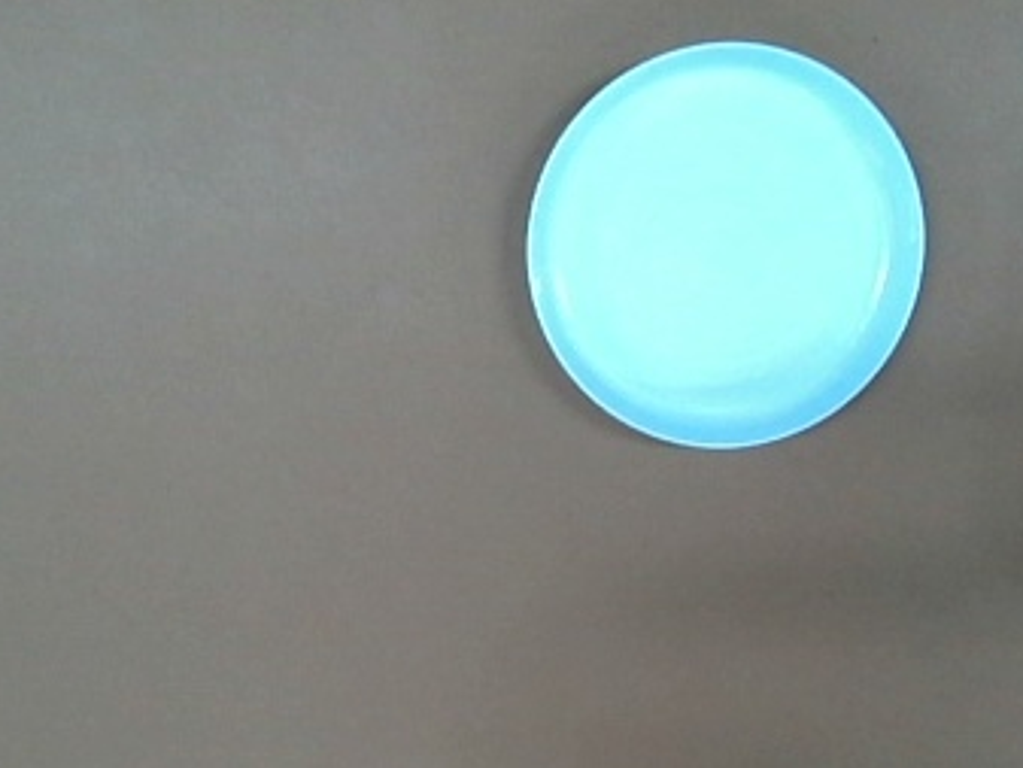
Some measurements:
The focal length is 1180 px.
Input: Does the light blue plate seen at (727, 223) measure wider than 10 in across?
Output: no
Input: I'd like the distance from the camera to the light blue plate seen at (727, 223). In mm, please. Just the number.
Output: 562
